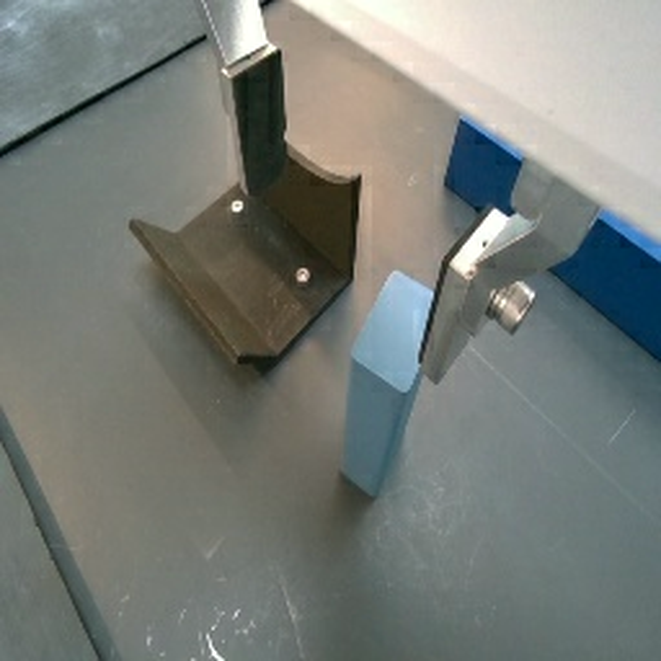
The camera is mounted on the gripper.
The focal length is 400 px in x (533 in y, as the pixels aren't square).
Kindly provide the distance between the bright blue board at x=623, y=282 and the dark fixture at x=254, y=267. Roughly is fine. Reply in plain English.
Best guess: 26 cm.
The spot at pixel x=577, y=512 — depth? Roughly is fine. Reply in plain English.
About 23 cm from the camera.
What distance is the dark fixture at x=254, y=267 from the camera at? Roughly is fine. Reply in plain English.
30 cm or so.
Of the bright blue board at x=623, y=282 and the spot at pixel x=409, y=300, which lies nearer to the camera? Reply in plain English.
The closer one is the spot at pixel x=409, y=300.
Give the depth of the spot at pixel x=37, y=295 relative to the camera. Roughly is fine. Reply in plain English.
30 cm or so.
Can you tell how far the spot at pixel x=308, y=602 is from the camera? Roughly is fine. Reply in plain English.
I'd say 21 cm.
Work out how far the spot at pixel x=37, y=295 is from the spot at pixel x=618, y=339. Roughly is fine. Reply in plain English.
That's roughly 43 cm.
